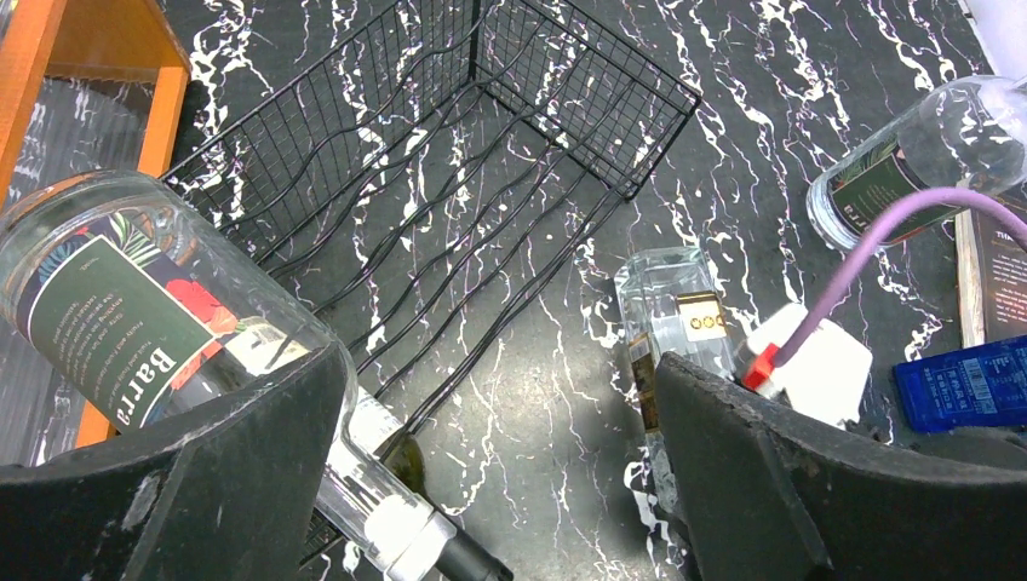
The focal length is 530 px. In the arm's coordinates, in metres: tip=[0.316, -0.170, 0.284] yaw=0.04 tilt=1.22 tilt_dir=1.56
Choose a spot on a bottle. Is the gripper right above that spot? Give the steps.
Bottle: pixel (953, 142)
Where the gripper would land: (452, 436)
Error right in the image ~ 0.344 m
Error up in the image ~ 0.194 m
Image right, in the arm's axes = (cos(yaw), sin(yaw)) = (cos(0.04), sin(0.04)) = (0.999, 0.040)
Image up, in the arm's axes = (-sin(yaw), cos(yaw)) = (-0.040, 0.999)
Move = error right * image right + error up * image up = 0.344 * (0.999, 0.040) + 0.194 * (-0.040, 0.999) = (0.336, 0.208) m
Goal = tip + move = (0.316, -0.170) + (0.336, 0.208) = (0.652, 0.038) m
Distance to move = sqrt(0.336**2 + 0.208**2) = 0.395 m
Lined up (within 0.02 m)? 0.395 >= 0.02, so no
